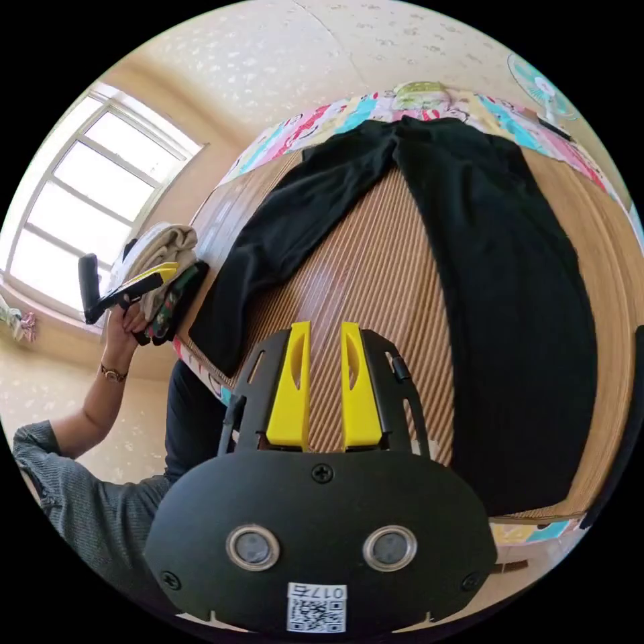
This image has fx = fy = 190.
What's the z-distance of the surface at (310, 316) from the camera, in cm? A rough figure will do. 37 cm
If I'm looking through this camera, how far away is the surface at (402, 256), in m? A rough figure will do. 0.32 m
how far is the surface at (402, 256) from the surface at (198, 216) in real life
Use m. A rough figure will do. 1.42 m
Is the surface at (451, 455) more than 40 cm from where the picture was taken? no
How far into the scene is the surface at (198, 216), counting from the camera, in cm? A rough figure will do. 103 cm
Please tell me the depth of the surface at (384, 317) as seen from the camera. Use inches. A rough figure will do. 12 in
